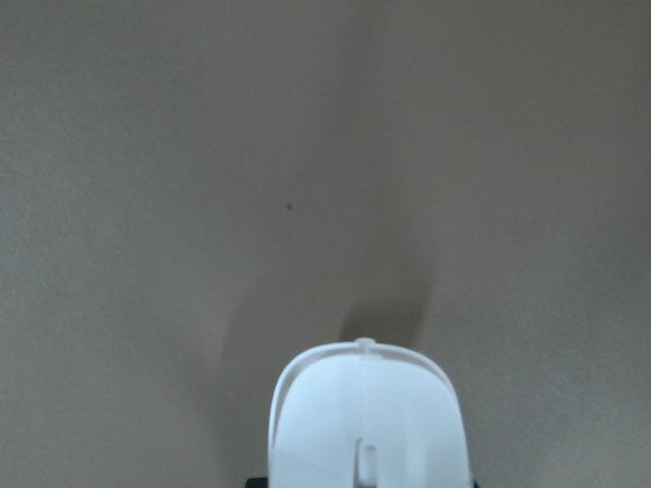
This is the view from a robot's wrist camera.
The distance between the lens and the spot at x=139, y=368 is 19.0 centimetres.
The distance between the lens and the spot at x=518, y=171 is 16.8 centimetres.
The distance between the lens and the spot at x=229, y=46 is 16.0 centimetres.
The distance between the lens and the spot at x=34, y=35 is 16.0 centimetres.
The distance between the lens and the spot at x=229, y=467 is 20.1 centimetres.
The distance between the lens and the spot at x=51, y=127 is 16.8 centimetres.
